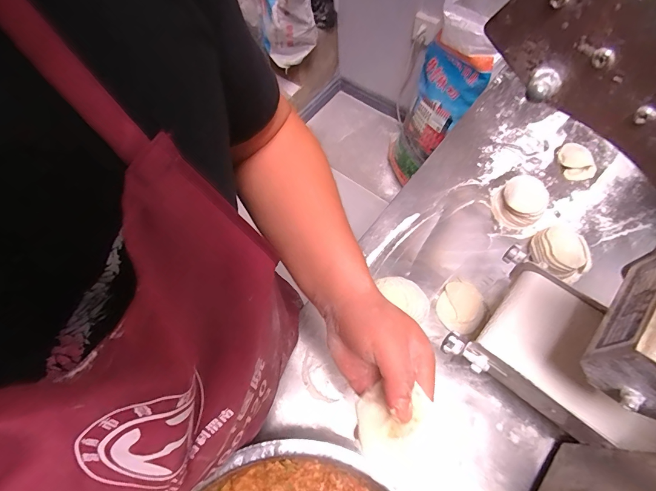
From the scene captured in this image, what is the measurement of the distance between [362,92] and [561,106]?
1.728 metres

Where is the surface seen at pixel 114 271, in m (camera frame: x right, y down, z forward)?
(-0.110, 0.013, 0.189)

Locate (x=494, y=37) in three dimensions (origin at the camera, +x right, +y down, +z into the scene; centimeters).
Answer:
(8.5, -10.6, 18.6)

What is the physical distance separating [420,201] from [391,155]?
1.004 meters

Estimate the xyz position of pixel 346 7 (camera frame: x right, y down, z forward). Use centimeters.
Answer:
(7.9, -102.3, 156.7)

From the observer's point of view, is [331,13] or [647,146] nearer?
[647,146]

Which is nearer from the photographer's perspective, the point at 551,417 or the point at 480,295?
the point at 551,417

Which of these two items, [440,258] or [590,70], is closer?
[590,70]

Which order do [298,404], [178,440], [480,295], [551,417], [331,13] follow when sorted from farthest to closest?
1. [331,13]
2. [480,295]
3. [298,404]
4. [551,417]
5. [178,440]

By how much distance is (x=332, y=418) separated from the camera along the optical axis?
1.691 feet

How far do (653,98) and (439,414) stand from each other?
1.532 feet

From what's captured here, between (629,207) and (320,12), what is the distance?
1.362 m

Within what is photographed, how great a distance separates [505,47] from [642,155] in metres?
0.087

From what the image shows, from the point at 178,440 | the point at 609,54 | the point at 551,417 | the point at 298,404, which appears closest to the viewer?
the point at 609,54

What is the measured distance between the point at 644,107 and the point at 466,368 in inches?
17.63

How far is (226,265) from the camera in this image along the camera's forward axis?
0.244 meters

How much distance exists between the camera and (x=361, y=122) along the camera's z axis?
178.5 cm

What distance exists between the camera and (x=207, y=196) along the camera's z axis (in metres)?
0.220

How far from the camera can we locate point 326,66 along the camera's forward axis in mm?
1762

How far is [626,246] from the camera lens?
0.617m

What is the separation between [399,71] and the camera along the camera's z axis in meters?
1.578

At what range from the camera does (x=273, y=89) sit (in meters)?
0.322

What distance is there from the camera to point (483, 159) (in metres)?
0.696
